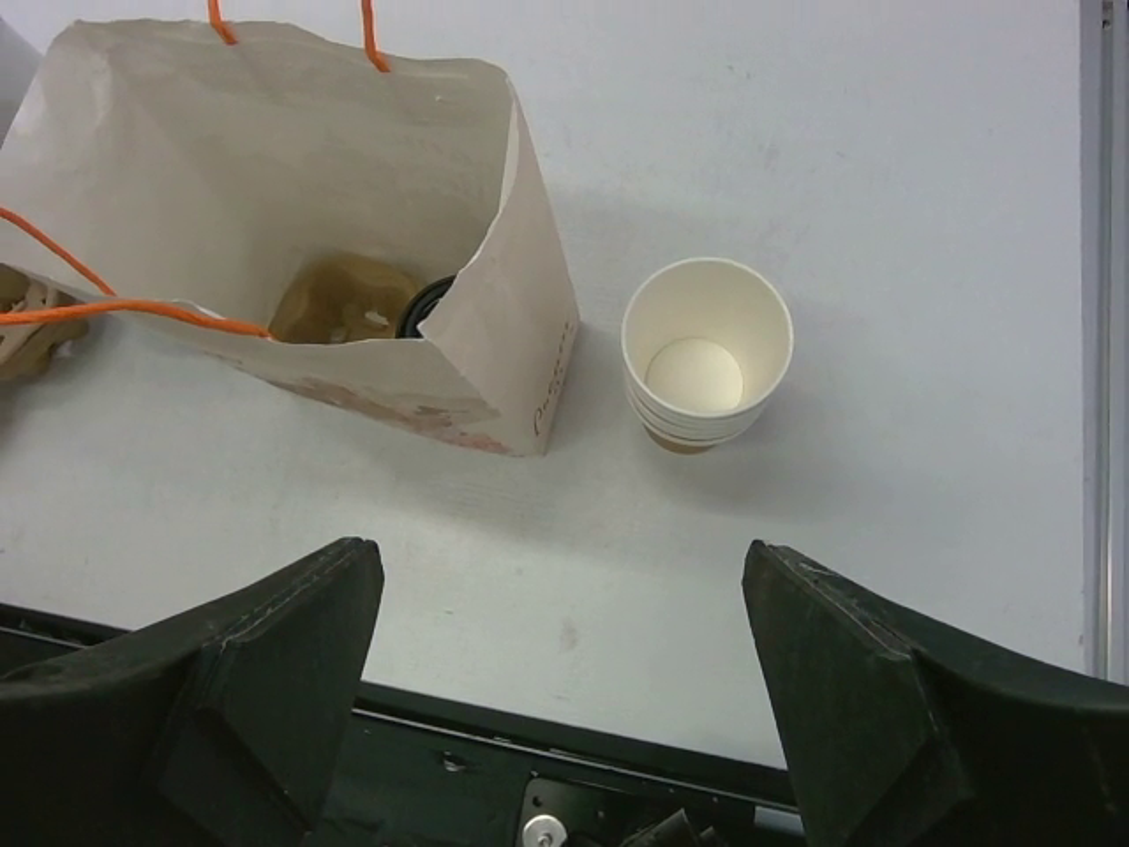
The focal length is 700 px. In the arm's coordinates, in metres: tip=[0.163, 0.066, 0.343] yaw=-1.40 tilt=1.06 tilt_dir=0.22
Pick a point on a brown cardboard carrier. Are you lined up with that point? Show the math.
Brown cardboard carrier: at (339, 300)
Spot straight below the gripper: (598, 539)
Offset right in the picture ≈ -0.199 m
Offset up in the picture ≈ 0.183 m
Picture right, in the arm's axes = (cos(yaw), sin(yaw)) = (cos(-1.40), sin(-1.40)) = (0.170, -0.985)
Picture up, in the arm's axes = (-sin(yaw), cos(yaw)) = (0.985, 0.170)
Move = offset right × picture right + offset up × picture up = -0.199 × (0.170, -0.985) + 0.183 × (0.985, 0.170) = (0.146, 0.227) m
New position = tip + move = (0.163, 0.066) + (0.146, 0.227) = (0.309, 0.293) m
Length of the move = √(0.146² + 0.227²) = 0.270 m
Lined up (within 0.02 m)? 0.270 ≥ 0.02, so no
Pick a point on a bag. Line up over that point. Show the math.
Bag: at (265, 177)
Spot straight below the gripper: (598, 539)
Offset right in the picture ≈ -0.192 m
Offset up in the picture ≈ 0.211 m
Picture right, in the arm's axes = (cos(yaw), sin(yaw)) = (cos(-1.40), sin(-1.40)) = (0.170, -0.985)
Picture up, in the arm's axes = (-sin(yaw), cos(yaw)) = (0.985, 0.170)
Move = offset right × picture right + offset up × picture up = -0.192 × (0.170, -0.985) + 0.211 × (0.985, 0.170) = (0.175, 0.225) m
New position = tip + move = (0.163, 0.066) + (0.175, 0.225) = (0.338, 0.291) m
Length of the move = √(0.175² + 0.225²) = 0.285 m
Lined up already (within 0.02 m)? 0.285 ≥ 0.02, so no
